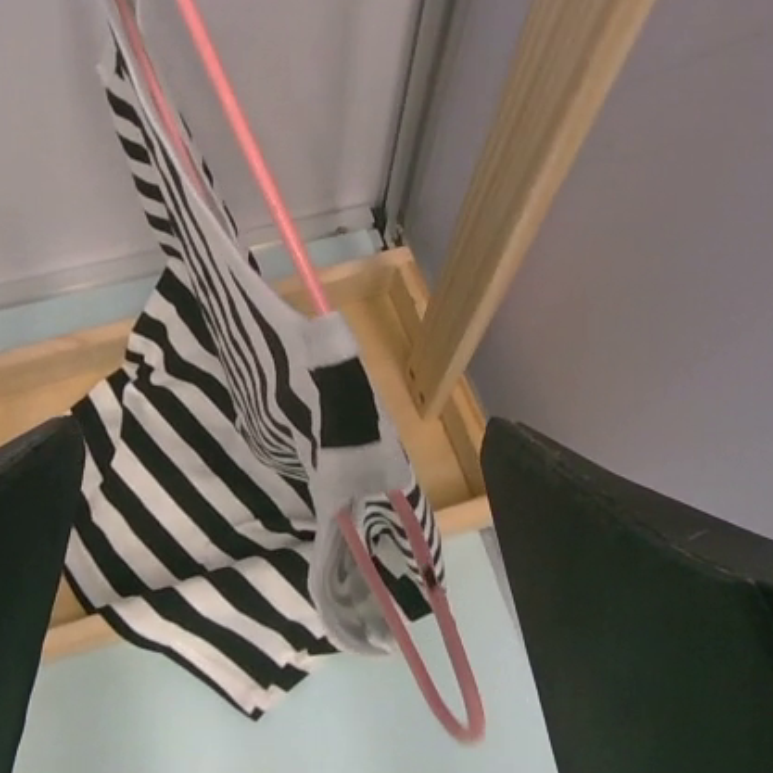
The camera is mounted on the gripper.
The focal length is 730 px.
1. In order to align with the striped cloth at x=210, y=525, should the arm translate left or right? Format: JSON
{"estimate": "left"}
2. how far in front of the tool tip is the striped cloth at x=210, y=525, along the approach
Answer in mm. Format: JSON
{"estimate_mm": 165}
